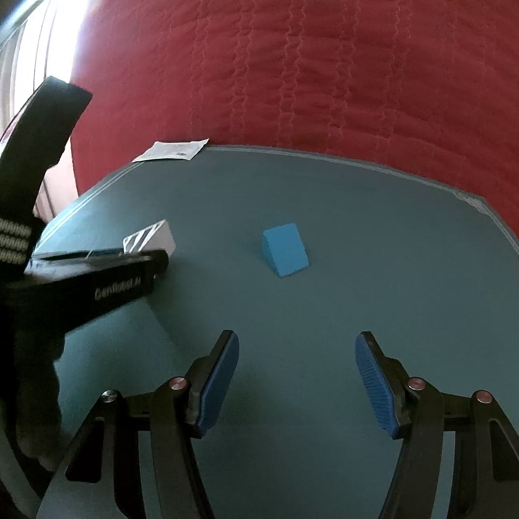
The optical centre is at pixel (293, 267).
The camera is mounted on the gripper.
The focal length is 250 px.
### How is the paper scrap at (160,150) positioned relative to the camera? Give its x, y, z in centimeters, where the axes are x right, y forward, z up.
[-28.7, 43.0, 25.9]

